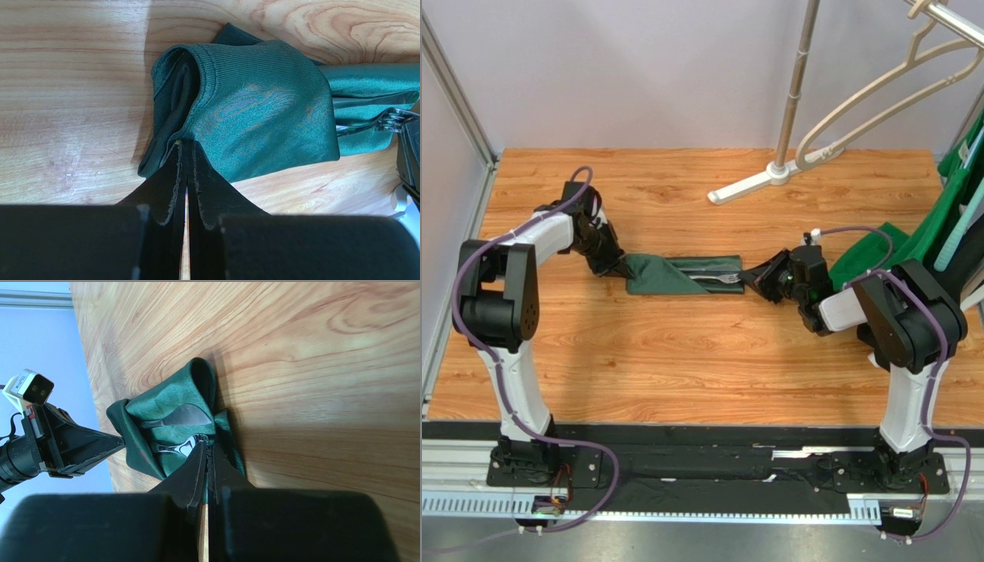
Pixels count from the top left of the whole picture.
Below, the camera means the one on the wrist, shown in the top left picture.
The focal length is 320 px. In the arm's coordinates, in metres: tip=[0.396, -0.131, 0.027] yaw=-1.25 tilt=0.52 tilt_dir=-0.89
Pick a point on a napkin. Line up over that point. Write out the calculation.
Napkin: pixel (253, 111)
Going straight down, the gripper lands at: (172, 125)
Error right in the picture ≈ 0.032 m
Error up in the picture ≈ 0.014 m
Picture right, in the arm's axes = (cos(yaw), sin(yaw)) = (cos(-1.25), sin(-1.25)) = (0.315, -0.949)
Picture up, in the arm's axes = (-sin(yaw), cos(yaw)) = (0.949, 0.315)
Move = error right × picture right + error up × picture up = 0.032 × (0.315, -0.949) + 0.014 × (0.949, 0.315) = (0.023, -0.026) m
New position = tip + move = (0.396, -0.131) + (0.023, -0.026) = (0.419, -0.157) m
Distance to move = √(0.023² + (-0.026)²) = 0.035 m
Lined up already (within 0.02 m)? 0.035 ≥ 0.02, so no
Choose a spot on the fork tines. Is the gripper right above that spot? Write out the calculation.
Fork tines: pixel (388, 120)
Going straight down, the gripper lands at: (172, 125)
Error right in the picture ≈ 0.192 m
Error up in the picture ≈ -0.067 m
Picture right, in the arm's axes = (cos(yaw), sin(yaw)) = (cos(-1.25), sin(-1.25)) = (0.315, -0.949)
Picture up, in the arm's axes = (-sin(yaw), cos(yaw)) = (0.949, 0.315)
Move = error right × picture right + error up × picture up = 0.192 × (0.315, -0.949) + (-0.067) × (0.949, 0.315) = (-0.003, -0.203) m
New position = tip + move = (0.396, -0.131) + (-0.003, -0.203) = (0.393, -0.334) m
Distance to move = √((-0.003)² + (-0.203)²) = 0.203 m
Lined up (within 0.02 m)? 0.203 ≥ 0.02, so no
